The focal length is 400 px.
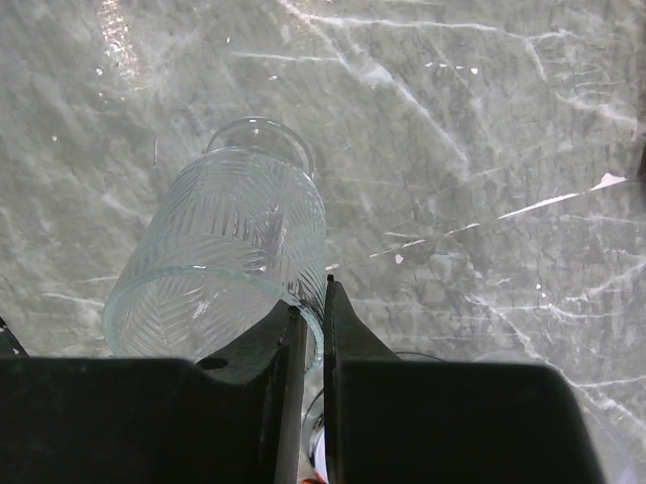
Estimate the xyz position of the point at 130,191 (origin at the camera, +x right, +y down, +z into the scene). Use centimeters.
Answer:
(-11.6, -2.8, 23.0)

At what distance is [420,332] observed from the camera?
0.31 m

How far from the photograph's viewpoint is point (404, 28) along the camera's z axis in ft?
0.73

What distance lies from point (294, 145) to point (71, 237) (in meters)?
0.14

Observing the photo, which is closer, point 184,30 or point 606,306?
point 184,30

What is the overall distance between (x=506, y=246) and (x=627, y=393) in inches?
9.14

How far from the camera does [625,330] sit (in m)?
0.34

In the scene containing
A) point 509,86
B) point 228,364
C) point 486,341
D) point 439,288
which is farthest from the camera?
point 486,341

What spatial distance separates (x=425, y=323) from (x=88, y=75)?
267mm

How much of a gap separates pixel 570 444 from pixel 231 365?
0.06 meters

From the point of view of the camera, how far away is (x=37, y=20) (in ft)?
0.63

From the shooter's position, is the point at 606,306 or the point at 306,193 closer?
the point at 306,193

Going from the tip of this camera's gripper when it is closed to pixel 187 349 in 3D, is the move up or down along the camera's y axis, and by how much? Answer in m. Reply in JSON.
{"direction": "down", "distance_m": 0.025}

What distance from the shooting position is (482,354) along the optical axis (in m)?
0.33

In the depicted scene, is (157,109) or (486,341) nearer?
(157,109)

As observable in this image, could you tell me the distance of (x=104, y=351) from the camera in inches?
10.48

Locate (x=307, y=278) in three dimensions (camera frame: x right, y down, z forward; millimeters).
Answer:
(-8, 13, 130)

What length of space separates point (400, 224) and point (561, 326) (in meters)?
0.18

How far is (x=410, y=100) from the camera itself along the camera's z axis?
0.777 ft

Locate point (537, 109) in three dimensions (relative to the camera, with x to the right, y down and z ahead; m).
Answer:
(0.133, -0.084, 0.253)

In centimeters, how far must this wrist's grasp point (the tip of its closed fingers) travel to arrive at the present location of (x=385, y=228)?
12.7

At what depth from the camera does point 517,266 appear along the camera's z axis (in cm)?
29.8

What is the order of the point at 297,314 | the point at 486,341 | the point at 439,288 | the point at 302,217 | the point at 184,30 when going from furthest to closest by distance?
the point at 486,341 → the point at 439,288 → the point at 184,30 → the point at 302,217 → the point at 297,314

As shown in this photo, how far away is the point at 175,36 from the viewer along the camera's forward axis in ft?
0.67

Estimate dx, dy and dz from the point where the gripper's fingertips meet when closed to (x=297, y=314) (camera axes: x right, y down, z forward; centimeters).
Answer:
(-0.4, 0.2, -4.1)

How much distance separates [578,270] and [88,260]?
351mm

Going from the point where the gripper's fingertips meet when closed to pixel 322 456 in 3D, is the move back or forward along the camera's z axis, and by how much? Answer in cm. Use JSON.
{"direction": "back", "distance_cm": 9.4}
